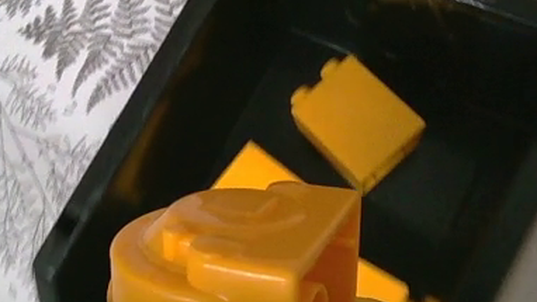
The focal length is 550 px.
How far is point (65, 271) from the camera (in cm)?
17.1
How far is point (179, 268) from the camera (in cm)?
6.8
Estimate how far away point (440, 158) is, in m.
0.221
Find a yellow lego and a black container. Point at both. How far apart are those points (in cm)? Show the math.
Yellow lego: pixel (350, 115), depth ≈ 20.2 cm
Black container: pixel (499, 70), depth ≈ 18.2 cm
Offset across the image ≈ 4.8 cm
Depth offset = 20.2 − 18.2 = 2.0 cm
Straight-line distance = √(offset across the image² + depth offset²) = √(4.8² + 2.0²) = 5.2 cm
